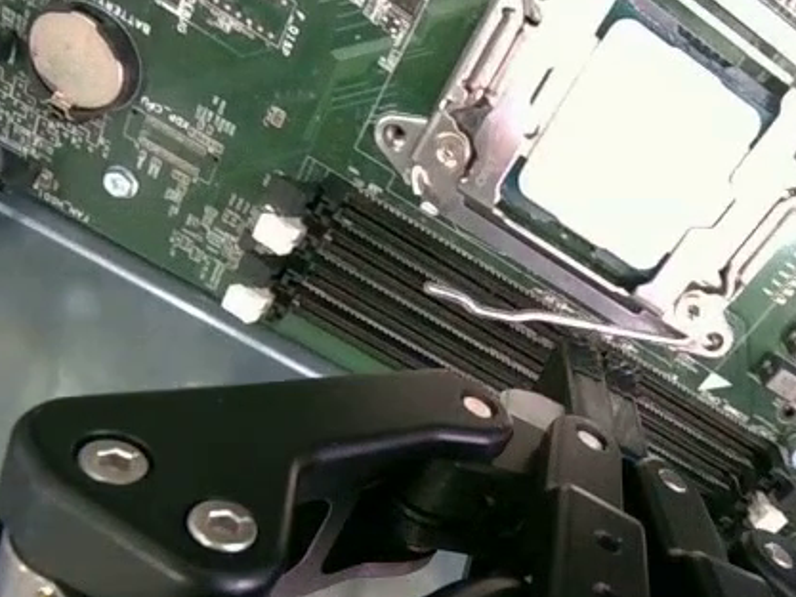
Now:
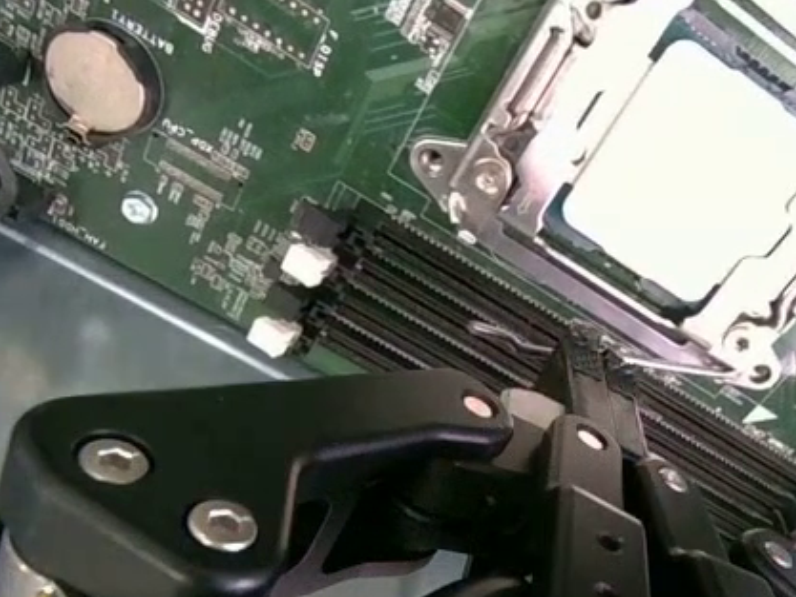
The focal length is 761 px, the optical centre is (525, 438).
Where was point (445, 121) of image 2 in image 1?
[408, 98]
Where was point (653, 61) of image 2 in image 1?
[599, 40]
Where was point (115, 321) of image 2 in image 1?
[98, 291]
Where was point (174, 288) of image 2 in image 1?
[154, 260]
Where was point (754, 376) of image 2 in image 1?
[707, 344]
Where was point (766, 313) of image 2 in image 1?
[715, 282]
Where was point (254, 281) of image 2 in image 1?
[230, 253]
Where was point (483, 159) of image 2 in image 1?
[443, 133]
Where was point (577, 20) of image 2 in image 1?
[528, 0]
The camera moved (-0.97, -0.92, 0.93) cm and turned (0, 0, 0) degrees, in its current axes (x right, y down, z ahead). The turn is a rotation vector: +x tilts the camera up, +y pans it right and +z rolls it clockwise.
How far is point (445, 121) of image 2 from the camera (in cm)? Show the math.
Match in image 1: (408, 98)
Lens distortion: small
Corrected for the turn = (408, 98) rotated by (0, 0, 0) degrees = (408, 98)
Shift in x = 408 − 445 = -37 px
Pixels from centre = 408 − 525 = -117 px
Depth = (focal length × move right − pixels from centre × move ahead) / shift = (761 × (-0.97) − (-117) × 0.93) / (-37) = (-738.17 − (-108.81)) / (-37) = -629.36 / (-37) = 17.0 cm
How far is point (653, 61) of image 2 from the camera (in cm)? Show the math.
Match in image 1: (599, 40)
Lens distortion: small
Corrected for the turn = (599, 40) rotated by (0, 0, 0) degrees = (599, 40)
Shift in x = 599 − 653 = -54 px
Pixels from centre = 599 − 525 = 74 px
Depth = (focal length × move right − pixels from centre × move ahead) / shift = (761 × (-0.97) − 74 × 0.93) / (-54) = (-738.17 − 68.82) / (-54) = -806.99 / (-54) = 14.9 cm
